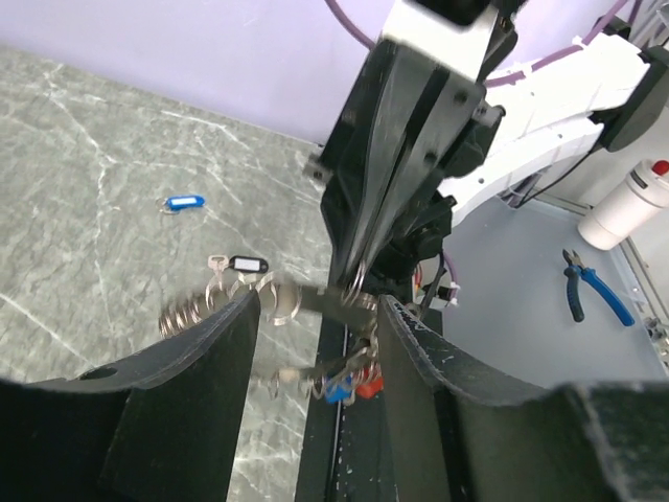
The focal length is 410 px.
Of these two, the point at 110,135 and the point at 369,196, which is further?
the point at 110,135

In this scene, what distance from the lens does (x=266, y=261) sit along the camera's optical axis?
518 millimetres

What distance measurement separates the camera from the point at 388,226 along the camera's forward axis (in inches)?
7.89

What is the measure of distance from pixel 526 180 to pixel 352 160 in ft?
2.03

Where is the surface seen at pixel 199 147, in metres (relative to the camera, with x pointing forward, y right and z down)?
(0.620, -0.204, -0.161)

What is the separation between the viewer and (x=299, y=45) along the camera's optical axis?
63.9 cm

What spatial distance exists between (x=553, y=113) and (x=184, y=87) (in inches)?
23.24

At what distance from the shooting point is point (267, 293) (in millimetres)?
188

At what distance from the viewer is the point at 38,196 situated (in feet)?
1.58

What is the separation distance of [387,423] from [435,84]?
348 millimetres

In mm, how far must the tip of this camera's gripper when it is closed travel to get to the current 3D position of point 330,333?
347

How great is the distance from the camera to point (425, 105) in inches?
8.21

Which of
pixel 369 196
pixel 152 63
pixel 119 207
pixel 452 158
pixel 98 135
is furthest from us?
pixel 152 63

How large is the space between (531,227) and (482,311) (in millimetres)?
264

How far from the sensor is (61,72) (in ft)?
2.08

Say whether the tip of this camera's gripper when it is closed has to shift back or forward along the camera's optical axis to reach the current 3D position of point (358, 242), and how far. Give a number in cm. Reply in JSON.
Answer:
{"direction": "forward", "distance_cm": 4.6}

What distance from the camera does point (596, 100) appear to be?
1.306ft

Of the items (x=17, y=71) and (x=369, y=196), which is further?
(x=17, y=71)

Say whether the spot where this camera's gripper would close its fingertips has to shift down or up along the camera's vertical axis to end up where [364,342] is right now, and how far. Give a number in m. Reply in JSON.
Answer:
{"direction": "down", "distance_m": 0.032}

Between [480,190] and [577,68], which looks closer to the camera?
[577,68]

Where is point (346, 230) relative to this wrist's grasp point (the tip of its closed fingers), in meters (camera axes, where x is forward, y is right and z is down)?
(0.064, 0.013, -0.030)

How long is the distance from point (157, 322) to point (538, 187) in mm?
694

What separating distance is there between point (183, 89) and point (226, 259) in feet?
1.26

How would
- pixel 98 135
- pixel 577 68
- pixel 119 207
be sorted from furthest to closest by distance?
1. pixel 98 135
2. pixel 119 207
3. pixel 577 68

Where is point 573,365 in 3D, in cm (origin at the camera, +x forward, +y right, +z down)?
(56.4, 33.4, 15.6)

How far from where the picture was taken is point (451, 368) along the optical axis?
82 mm

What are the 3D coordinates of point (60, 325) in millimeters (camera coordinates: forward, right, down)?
(398, -268, 71)
